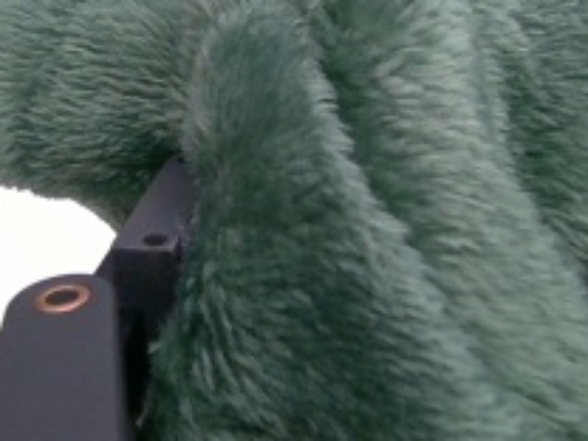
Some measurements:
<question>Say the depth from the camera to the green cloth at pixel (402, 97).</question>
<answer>3 inches</answer>
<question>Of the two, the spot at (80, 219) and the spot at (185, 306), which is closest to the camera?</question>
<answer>the spot at (185, 306)</answer>
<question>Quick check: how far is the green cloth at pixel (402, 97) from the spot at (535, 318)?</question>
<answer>1 inch</answer>
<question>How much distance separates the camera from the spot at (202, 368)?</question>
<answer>3 inches</answer>
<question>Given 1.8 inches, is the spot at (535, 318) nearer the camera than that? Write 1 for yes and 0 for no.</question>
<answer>0</answer>
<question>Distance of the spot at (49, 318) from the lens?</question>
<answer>3 inches</answer>
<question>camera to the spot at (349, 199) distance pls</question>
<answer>3 inches</answer>
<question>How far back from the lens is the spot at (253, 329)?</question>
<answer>3 inches</answer>
